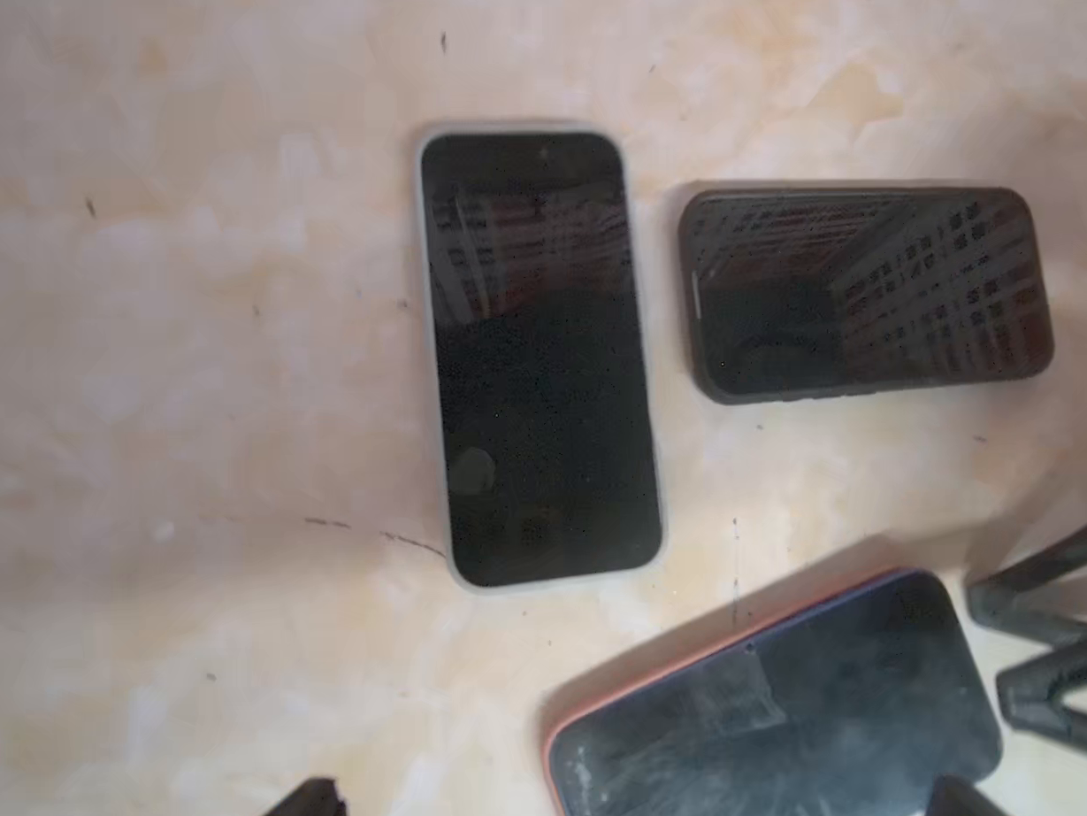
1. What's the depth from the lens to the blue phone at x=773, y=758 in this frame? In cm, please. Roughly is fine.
20
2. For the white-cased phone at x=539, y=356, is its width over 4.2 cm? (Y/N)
Y.
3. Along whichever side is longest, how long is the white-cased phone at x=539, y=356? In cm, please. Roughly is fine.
15
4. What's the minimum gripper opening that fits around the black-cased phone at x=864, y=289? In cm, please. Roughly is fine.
7
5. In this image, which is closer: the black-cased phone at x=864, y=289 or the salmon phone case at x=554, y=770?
salmon phone case
